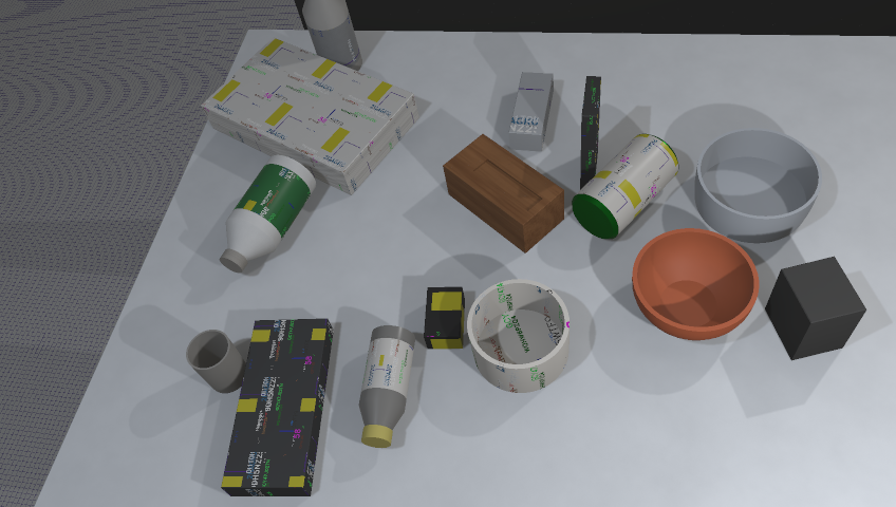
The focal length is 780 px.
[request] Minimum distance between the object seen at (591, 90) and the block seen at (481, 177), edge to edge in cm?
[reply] 4.2
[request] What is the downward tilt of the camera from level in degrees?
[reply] 55
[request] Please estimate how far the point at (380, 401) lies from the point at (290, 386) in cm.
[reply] 10.8
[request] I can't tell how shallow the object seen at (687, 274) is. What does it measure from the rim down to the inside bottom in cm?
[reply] 5.2
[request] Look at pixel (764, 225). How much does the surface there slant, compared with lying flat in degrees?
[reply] 89
